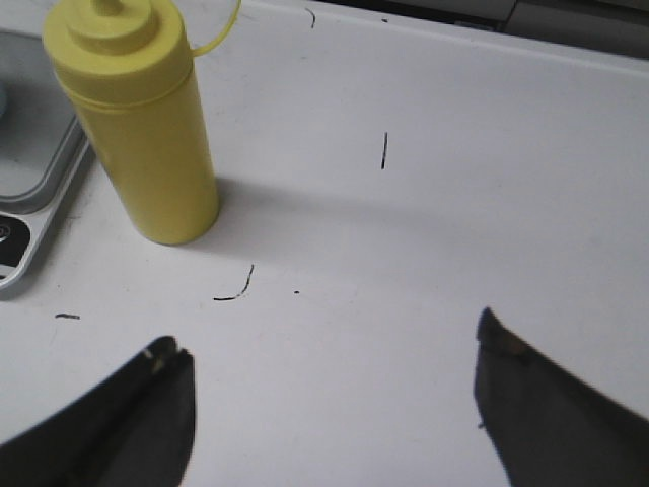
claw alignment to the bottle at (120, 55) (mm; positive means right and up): [-90, +66]
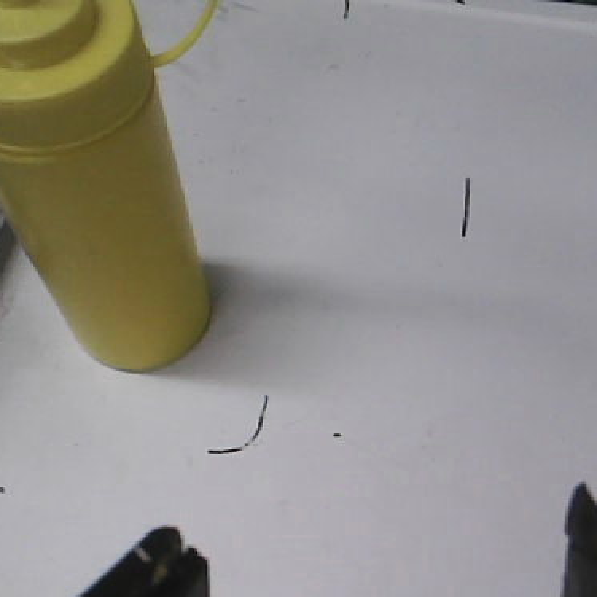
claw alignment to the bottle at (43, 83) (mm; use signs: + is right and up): [-93, +67]
